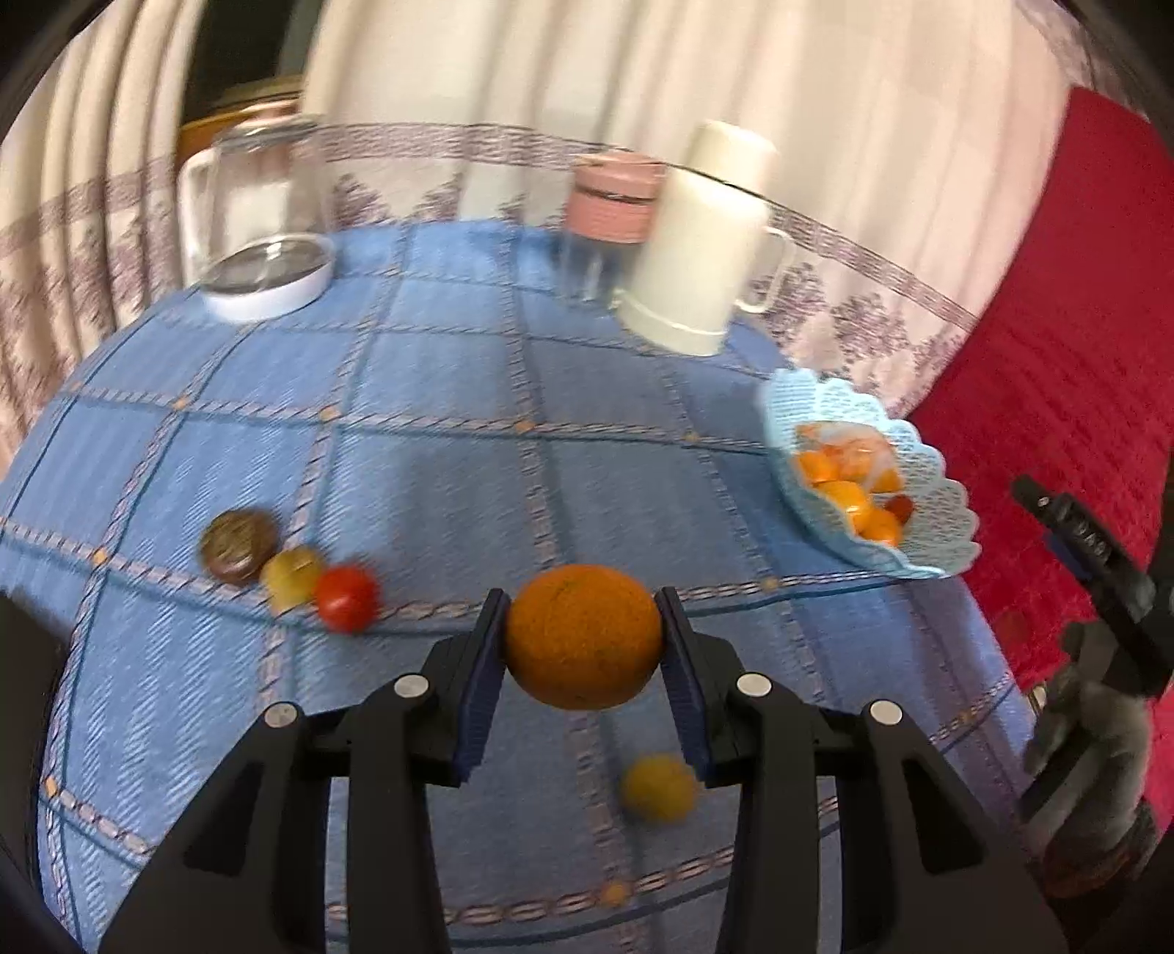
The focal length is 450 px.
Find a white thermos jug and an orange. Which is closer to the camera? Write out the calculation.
White thermos jug: at (711, 216), depth: about 35.5 cm
Orange: at (580, 627), depth: about 9.4 cm
Comparison: 9.4 < 35.5
Answer: orange
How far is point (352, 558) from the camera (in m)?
0.190
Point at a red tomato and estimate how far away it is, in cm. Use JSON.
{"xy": [348, 591], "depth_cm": 15.5}
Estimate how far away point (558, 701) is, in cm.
9.5
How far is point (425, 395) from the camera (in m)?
0.285
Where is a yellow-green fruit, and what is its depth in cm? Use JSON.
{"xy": [658, 789], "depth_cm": 13.1}
